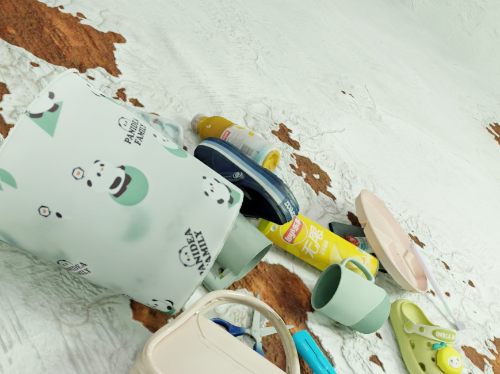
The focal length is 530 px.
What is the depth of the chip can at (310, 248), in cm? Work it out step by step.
Edges: (259, 222), (376, 273)
True size across the line of sight ~ 22.4 cm
Size in the image = sqrt((376 - 259)**2 + (273 - 222)**2) = 128 px
Depth = focal length * true size / size in the image = 530 * 22.4 / 128 = 92.8 cm
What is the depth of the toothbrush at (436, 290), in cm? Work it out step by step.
Edges: (411, 241), (463, 330)
True size across the line of sight ~ 20.3 cm
Size in the image = sqrt((463 - 411)**2 + (330 - 241)**2) = 103 px
Depth = focal length * true size / size in the image = 530 * 20.3 / 103 = 104.5 cm
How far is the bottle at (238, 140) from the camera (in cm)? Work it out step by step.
Edges: (192, 119), (279, 160)
True size across the line of sight ~ 18.1 cm
Size in the image = sqrt((279 - 192)**2 + (160 - 119)**2) = 96 px
Depth = focal length * true size / size in the image = 530 * 18.1 / 96 = 99.9 cm
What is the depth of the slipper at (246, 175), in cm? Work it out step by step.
Edges: (203, 139), (287, 222)
True size across the line of sight ~ 19.7 cm
Size in the image = sqrt((287 - 203)**2 + (222 - 139)**2) = 118 px
Depth = focal length * true size / size in the image = 530 * 19.7 / 118 = 88.5 cm
